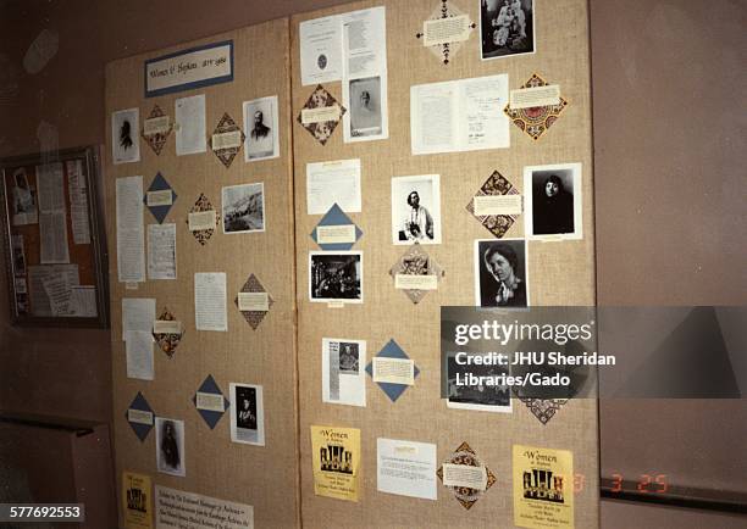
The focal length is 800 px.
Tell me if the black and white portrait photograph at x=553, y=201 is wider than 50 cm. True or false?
False.

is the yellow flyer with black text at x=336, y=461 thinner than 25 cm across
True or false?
True.

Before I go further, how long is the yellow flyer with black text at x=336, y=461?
28 cm.

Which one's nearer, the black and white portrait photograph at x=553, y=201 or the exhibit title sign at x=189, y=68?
The black and white portrait photograph.

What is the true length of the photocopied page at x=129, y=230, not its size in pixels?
45 cm.

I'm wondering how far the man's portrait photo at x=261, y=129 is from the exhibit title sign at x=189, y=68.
44 cm.

